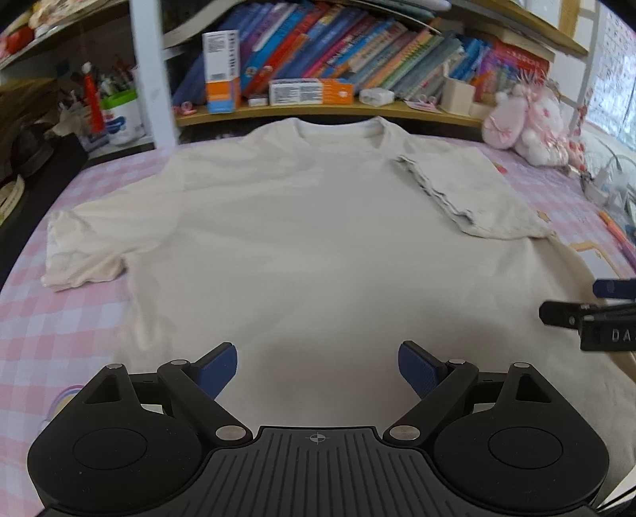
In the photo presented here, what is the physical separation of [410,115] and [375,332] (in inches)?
17.45

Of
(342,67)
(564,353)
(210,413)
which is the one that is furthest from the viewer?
(342,67)

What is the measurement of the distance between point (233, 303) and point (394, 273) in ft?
0.43

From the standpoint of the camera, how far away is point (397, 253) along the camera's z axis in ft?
0.85

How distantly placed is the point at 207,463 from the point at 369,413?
13.7 cm

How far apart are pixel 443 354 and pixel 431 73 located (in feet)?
1.81

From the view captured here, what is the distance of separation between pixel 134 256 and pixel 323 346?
0.621 ft

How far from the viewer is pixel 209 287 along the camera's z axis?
0.745 ft

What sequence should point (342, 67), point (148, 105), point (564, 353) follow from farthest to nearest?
point (342, 67) → point (148, 105) → point (564, 353)

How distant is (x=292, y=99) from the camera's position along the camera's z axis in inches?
16.97

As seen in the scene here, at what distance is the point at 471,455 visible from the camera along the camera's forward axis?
0.05 meters

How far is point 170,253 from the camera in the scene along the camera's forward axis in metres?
0.25

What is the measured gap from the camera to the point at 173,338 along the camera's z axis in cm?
19.4

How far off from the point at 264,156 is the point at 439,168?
238mm

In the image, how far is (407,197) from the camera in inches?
12.57

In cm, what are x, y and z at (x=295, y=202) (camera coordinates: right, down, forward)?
(-2.4, -7.6, 30.8)

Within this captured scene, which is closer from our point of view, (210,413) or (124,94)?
(210,413)

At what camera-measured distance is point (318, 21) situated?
0.38 metres

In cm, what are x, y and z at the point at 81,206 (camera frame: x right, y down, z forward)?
(-32.7, -9.2, 30.4)

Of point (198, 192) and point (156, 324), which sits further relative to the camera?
point (198, 192)

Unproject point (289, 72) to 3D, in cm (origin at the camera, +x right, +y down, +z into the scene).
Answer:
(-5.2, -35.9, 43.9)

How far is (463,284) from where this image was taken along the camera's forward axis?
0.768 ft
